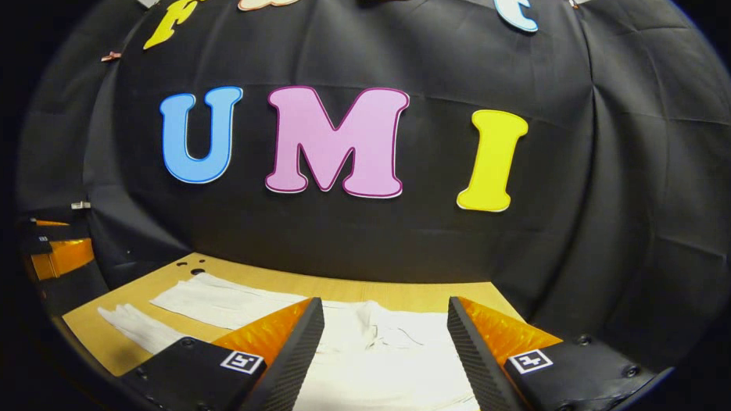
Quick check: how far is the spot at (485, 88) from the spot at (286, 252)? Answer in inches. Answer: 29.1
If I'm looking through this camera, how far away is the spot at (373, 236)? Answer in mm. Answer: 652
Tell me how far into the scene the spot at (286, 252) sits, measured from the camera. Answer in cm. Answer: 68.1
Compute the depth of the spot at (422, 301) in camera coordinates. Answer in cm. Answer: 62.7
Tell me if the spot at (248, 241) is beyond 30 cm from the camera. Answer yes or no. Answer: Yes.
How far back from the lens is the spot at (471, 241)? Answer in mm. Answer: 651
